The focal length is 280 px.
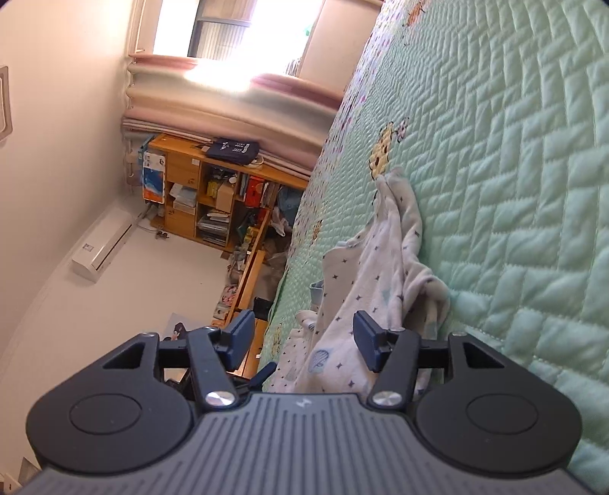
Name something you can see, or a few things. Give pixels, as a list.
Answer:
- rumpled garment [373,273]

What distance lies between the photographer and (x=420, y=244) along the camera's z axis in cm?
16.8

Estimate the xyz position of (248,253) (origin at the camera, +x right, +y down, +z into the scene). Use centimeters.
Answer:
(-45.4, 4.0, 223.5)

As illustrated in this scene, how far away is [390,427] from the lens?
1.80 inches

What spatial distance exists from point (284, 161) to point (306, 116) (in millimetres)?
438

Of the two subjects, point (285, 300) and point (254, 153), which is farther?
point (254, 153)

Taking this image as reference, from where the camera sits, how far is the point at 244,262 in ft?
7.70

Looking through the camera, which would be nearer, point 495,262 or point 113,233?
point 495,262

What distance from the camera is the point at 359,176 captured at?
41.0cm

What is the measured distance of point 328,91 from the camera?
6.427ft

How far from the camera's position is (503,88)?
0.366ft

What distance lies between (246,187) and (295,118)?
2.335ft

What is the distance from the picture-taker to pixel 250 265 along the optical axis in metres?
2.09

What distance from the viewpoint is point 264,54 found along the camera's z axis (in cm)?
232.9

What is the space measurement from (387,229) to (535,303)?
13.7 centimetres

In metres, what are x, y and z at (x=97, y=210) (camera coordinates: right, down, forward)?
(-2.186, -0.391, 2.374)

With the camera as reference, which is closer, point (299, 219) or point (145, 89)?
point (299, 219)

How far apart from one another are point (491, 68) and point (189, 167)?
249.2 centimetres
